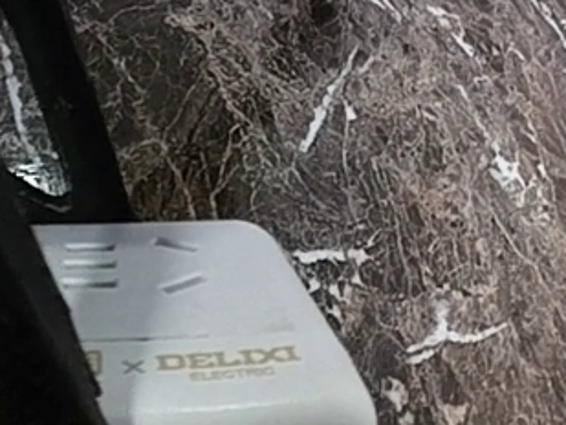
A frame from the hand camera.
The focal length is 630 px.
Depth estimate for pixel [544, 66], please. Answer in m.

0.435m

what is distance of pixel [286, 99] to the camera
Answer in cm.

31.5cm

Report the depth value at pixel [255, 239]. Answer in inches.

4.2in

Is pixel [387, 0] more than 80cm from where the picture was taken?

No

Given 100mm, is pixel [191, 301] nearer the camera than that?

Yes

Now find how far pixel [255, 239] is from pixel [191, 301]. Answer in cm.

2.4cm

